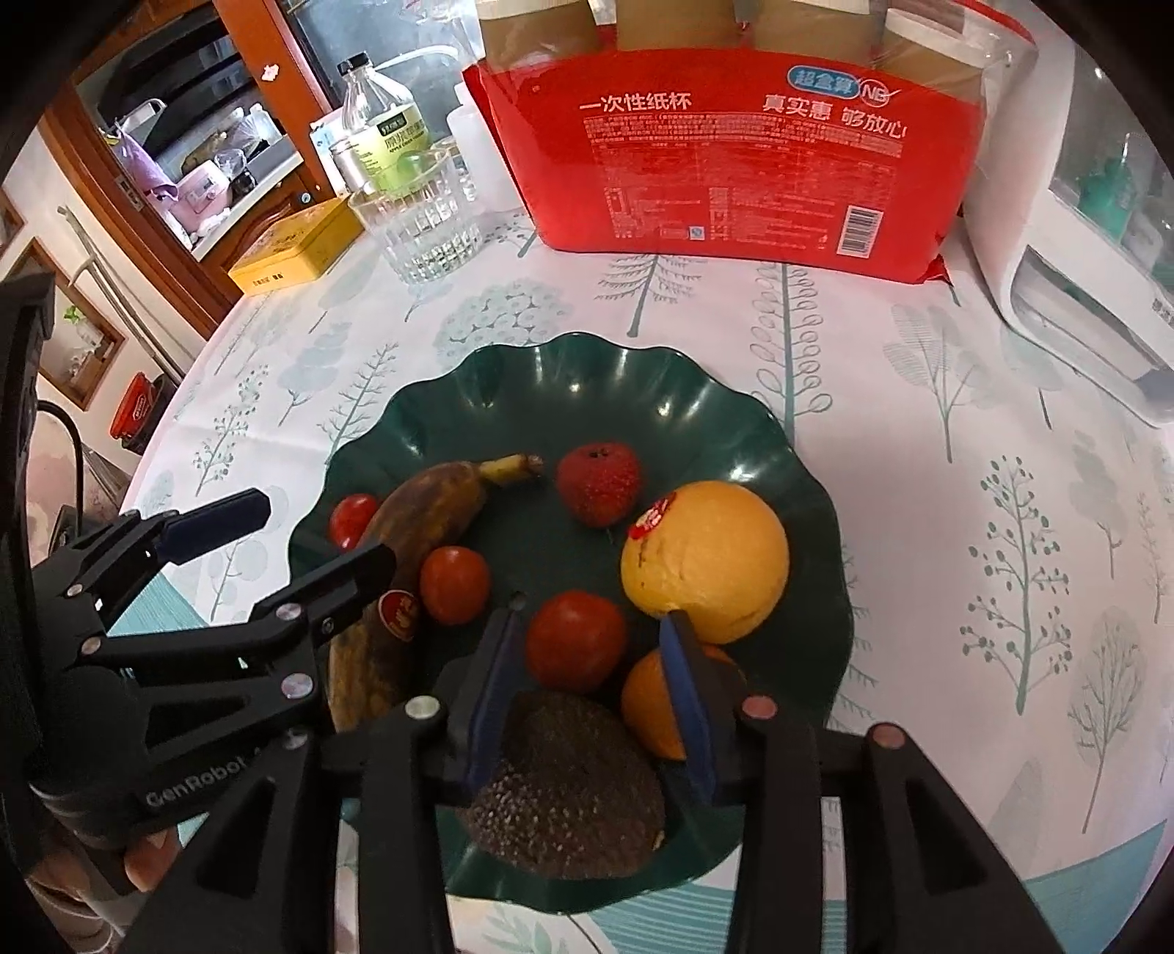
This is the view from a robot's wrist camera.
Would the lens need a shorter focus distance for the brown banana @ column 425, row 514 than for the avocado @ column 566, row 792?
no

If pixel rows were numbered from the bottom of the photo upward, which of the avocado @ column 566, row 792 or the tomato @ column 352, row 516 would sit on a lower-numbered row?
the avocado

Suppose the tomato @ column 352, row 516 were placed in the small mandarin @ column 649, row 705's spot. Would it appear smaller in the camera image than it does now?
no

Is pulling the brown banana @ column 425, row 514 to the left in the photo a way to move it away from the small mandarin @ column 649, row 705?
yes

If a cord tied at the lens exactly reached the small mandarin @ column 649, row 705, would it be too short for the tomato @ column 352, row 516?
yes

